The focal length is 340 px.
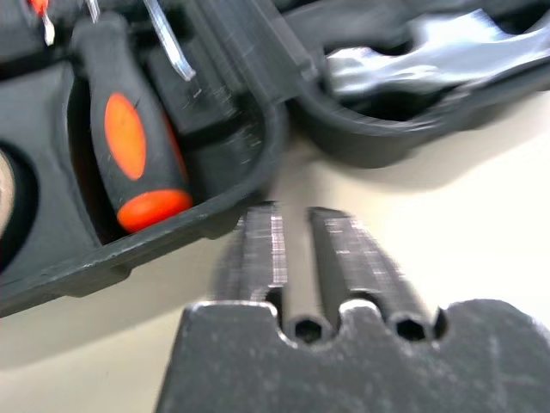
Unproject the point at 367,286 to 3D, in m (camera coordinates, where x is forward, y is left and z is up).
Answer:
(0.067, -0.019, -0.016)

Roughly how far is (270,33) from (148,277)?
105 millimetres

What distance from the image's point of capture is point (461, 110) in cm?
11.2

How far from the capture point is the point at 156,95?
132 mm

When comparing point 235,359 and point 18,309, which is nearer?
point 235,359

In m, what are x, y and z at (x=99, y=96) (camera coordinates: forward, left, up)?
(0.122, 0.062, 0.039)

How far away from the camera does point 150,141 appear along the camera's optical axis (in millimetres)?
115

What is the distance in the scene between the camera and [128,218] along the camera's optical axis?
107mm

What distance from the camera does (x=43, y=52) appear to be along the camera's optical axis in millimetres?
146

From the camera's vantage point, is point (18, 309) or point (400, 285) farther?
point (18, 309)

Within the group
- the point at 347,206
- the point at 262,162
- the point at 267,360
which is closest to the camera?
the point at 267,360

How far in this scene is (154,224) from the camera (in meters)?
0.107

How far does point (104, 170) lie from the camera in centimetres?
11.3

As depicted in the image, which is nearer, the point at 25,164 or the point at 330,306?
the point at 330,306

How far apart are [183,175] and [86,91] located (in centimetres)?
6.1

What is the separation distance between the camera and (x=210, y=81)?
0.448ft

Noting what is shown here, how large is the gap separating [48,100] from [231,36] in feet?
0.252

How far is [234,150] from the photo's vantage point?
0.135 m

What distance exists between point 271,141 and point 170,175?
3.6 centimetres

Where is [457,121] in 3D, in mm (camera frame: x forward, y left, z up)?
(112, -62, 27)

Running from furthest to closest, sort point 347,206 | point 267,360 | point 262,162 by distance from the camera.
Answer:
point 347,206, point 262,162, point 267,360

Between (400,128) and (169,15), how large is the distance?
0.110 metres

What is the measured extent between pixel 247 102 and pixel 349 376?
0.104m
